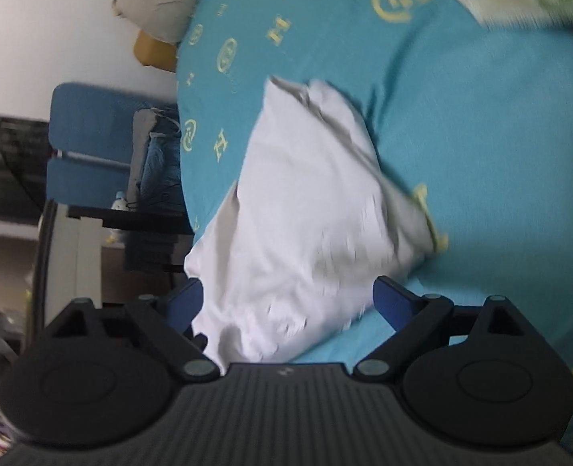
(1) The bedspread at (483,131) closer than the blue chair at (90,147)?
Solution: yes
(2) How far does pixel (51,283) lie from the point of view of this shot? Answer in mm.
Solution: 589
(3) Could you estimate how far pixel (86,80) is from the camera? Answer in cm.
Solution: 99.3
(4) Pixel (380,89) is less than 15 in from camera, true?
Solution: yes
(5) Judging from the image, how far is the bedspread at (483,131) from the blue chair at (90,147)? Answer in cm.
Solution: 156.6
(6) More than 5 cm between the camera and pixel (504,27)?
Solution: yes
